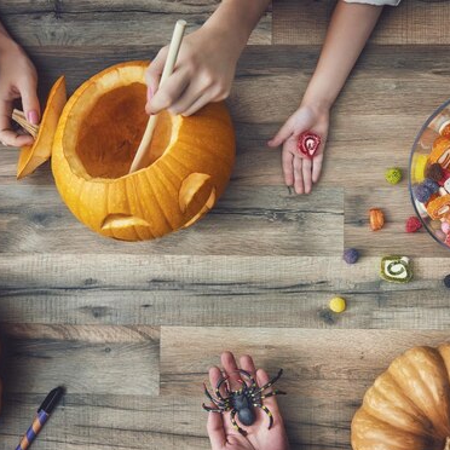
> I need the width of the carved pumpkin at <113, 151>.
23.9 centimetres.
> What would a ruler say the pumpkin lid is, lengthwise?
14.3 centimetres.
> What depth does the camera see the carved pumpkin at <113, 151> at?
113.4 centimetres.
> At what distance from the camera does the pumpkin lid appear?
112.3 centimetres.
